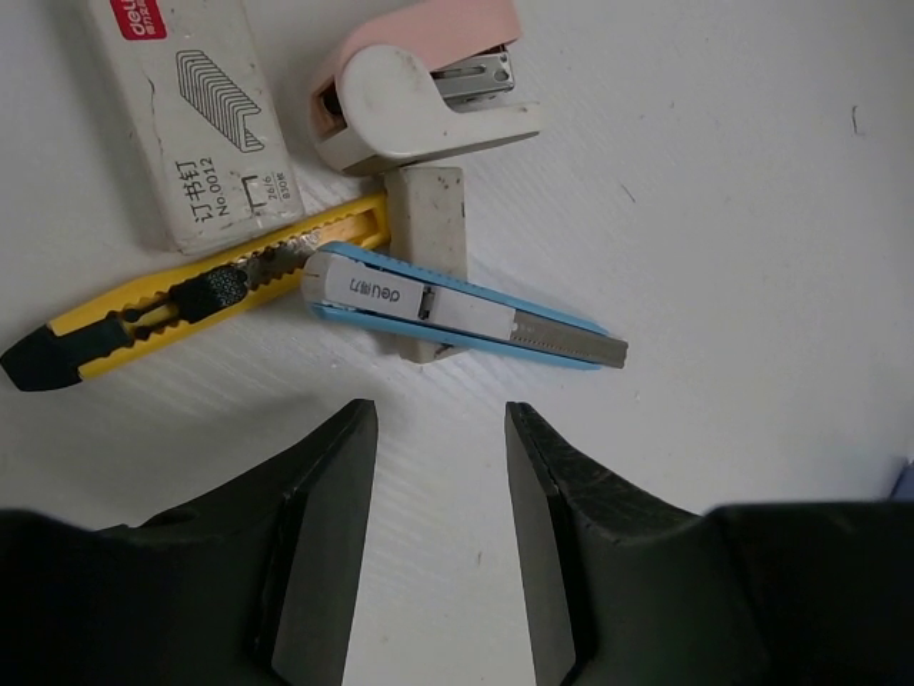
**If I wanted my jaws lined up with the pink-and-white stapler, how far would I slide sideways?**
left by 0.4 inches

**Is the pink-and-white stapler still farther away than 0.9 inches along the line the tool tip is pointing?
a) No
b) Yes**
b) Yes

